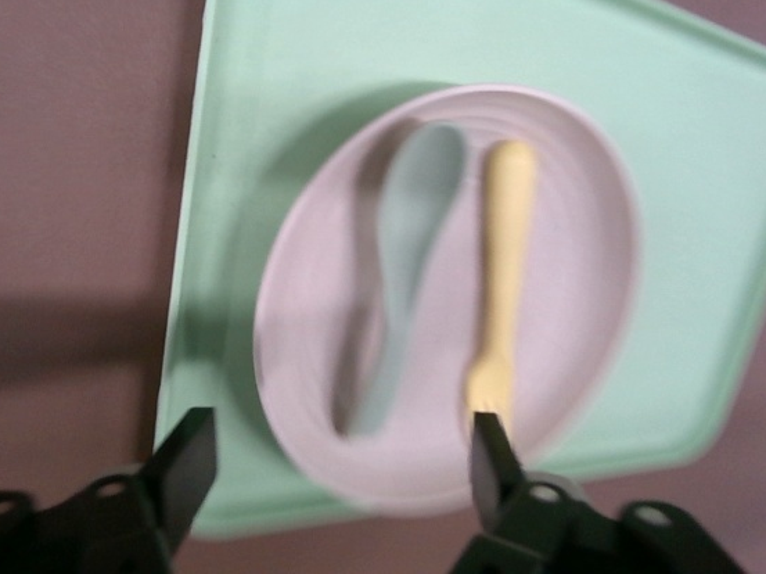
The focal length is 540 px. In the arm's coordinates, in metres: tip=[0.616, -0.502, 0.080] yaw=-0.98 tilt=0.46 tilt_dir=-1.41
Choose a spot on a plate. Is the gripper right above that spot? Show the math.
Plate: at (319, 309)
Where the gripper would land: (290, 367)
Error right in the image: about 0.015 m
Error up in the image: about 0.021 m
Image right, in the arm's axes = (cos(yaw), sin(yaw)) = (cos(-0.98), sin(-0.98)) = (0.557, -0.830)
Image up, in the arm's axes = (-sin(yaw), cos(yaw)) = (0.830, 0.557)
Move = error right * image right + error up * image up = 0.015 * (0.557, -0.830) + 0.021 * (0.830, 0.557) = (0.026, -0.001) m
Goal = tip + move = (0.616, -0.502) + (0.026, -0.001) = (0.642, -0.503) m
Length of the move = sqrt(0.026^2 + (-0.001)^2) = 0.026 m
Lined up (within 0.02 m)? 0.026 >= 0.02, so no
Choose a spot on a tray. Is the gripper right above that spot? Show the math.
Tray: at (346, 13)
Where the gripper would land: (290, 367)
Error right in the image: about 0.035 m
Error up in the image: about 0.135 m
Image right, in the arm's axes = (cos(yaw), sin(yaw)) = (cos(-0.98), sin(-0.98)) = (0.557, -0.830)
Image up, in the arm's axes = (-sin(yaw), cos(yaw)) = (0.830, 0.557)
Move = error right * image right + error up * image up = 0.035 * (0.557, -0.830) + 0.135 * (0.830, 0.557) = (0.132, 0.046) m
Goal = tip + move = (0.616, -0.502) + (0.132, 0.046) = (0.748, -0.456) m
Length of the move = sqrt(0.132^2 + 0.046^2) = 0.140 m
Lined up (within 0.02 m)? 0.140 >= 0.02, so no
